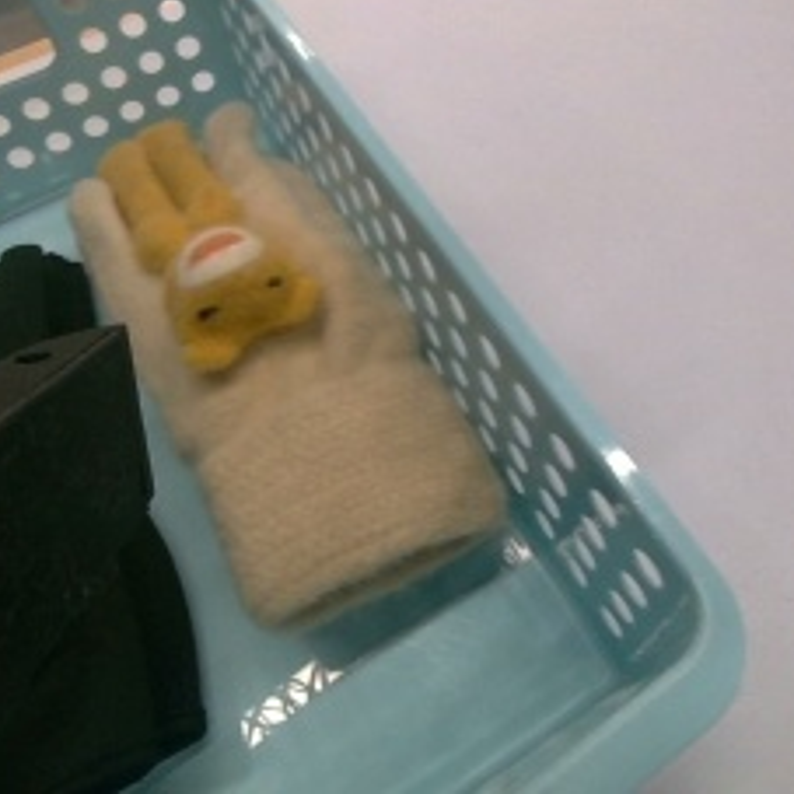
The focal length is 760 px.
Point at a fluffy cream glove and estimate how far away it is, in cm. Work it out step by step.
Location: (327, 442)
Endpoints: (166, 418), (397, 303)
Size in pixels = √((397 − 166)² + (418 − 303)²) = 258 px
Physical size ≈ 7.2 cm
Distance = focal length × physical size ÷ size in pixels = 760 × 7.2 ÷ 258 = 21.2 cm
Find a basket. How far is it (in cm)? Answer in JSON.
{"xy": [536, 680], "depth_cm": 20.1}
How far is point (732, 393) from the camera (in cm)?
24.5
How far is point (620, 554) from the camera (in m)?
0.162
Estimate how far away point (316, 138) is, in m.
0.236
